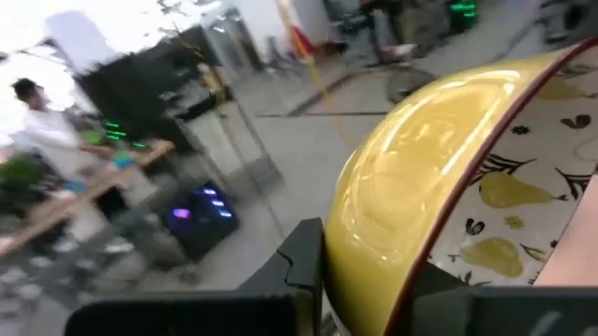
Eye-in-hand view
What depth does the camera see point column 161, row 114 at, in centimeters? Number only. 268.3
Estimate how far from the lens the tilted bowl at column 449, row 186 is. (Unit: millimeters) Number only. 60
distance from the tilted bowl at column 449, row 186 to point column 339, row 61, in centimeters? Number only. 657.3
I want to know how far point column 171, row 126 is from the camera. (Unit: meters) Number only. 2.743
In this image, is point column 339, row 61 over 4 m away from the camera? Yes.
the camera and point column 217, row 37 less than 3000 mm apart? No.
